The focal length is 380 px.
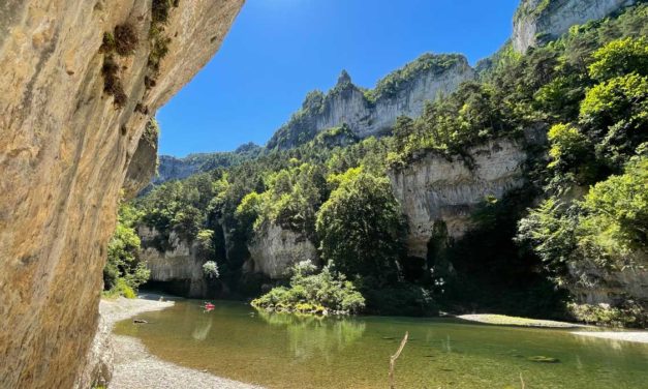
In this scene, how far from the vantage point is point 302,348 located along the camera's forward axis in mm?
20266

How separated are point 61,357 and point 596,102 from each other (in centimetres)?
4632

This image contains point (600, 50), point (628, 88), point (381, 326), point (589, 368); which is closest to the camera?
point (589, 368)

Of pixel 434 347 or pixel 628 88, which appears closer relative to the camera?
pixel 434 347

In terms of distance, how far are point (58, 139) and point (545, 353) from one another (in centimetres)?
2106

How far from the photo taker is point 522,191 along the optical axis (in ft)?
137

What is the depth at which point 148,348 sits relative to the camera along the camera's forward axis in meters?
19.5

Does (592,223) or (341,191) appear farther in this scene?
(341,191)

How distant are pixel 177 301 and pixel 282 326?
110 feet

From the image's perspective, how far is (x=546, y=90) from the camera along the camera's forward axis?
49000 mm

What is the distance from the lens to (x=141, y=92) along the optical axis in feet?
28.0

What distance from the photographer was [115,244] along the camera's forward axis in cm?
3528

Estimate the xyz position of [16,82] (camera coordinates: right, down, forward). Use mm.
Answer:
(-3037, -1106, 3707)

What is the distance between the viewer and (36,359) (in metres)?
6.20

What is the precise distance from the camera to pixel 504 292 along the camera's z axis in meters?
38.9

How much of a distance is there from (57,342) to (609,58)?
185ft

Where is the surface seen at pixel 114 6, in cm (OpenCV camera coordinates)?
(-324, -290, 581)

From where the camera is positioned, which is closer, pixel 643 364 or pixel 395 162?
pixel 643 364

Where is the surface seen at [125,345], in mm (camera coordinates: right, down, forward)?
(-10458, 7925, 19812)

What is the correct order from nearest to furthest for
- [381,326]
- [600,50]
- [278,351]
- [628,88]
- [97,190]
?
1. [97,190]
2. [278,351]
3. [381,326]
4. [628,88]
5. [600,50]

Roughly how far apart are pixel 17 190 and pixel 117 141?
4177 mm

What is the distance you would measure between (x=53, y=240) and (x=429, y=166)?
46.5 m

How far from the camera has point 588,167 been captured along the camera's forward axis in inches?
1344
